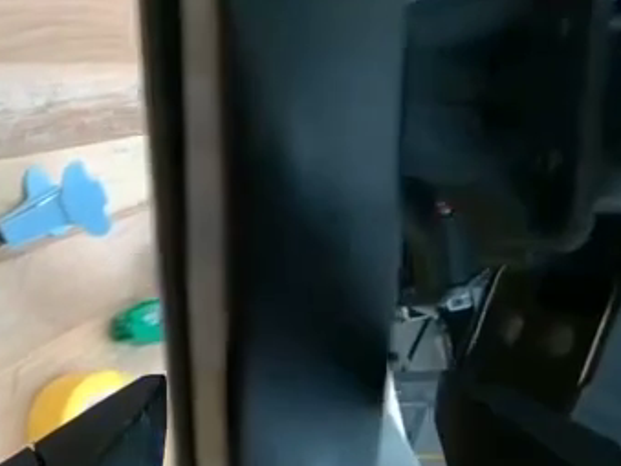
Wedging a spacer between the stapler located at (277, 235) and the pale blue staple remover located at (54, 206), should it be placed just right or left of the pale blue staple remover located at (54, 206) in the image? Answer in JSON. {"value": "right"}
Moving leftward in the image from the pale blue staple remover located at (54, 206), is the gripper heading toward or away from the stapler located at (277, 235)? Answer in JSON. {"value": "away from"}
